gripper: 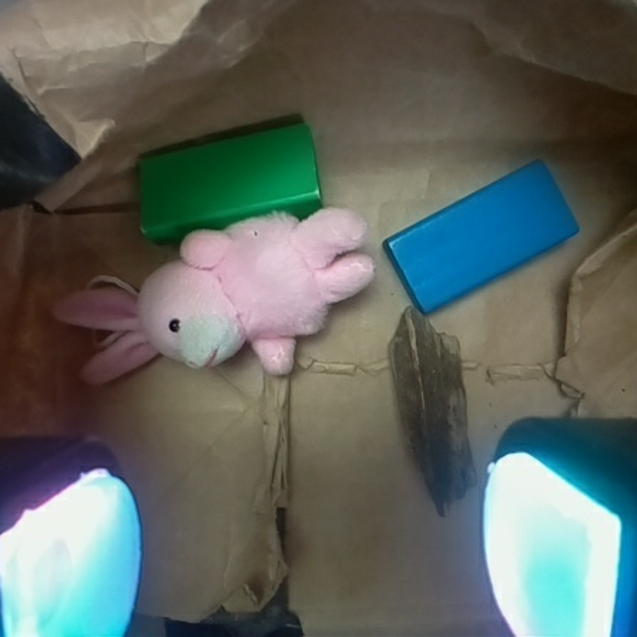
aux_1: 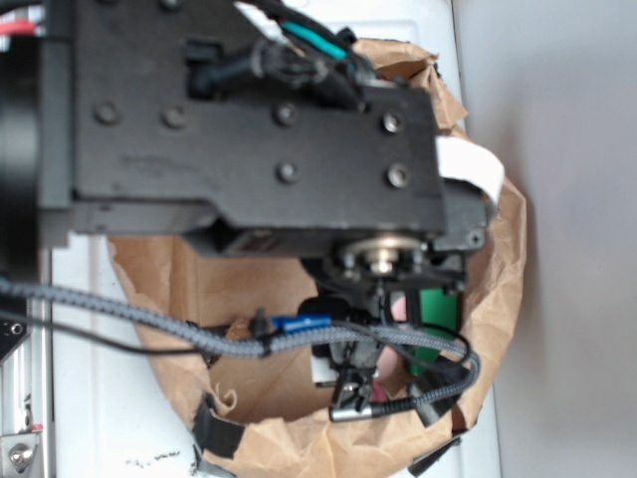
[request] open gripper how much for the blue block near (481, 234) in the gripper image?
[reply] 29 mm
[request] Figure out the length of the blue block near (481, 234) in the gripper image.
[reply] 63 mm
